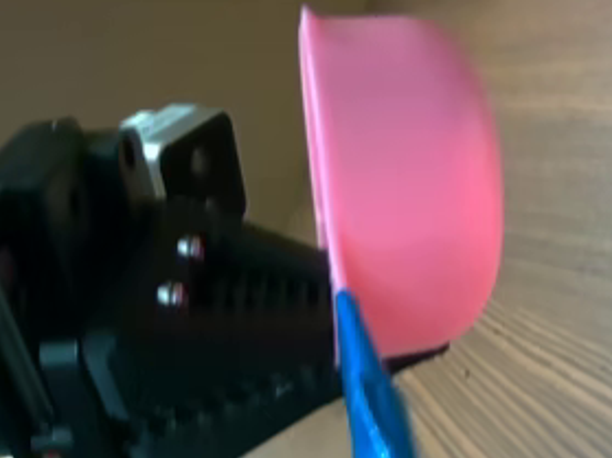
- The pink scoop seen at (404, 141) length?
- I'd put the pink scoop seen at (404, 141) at 6.4 cm.
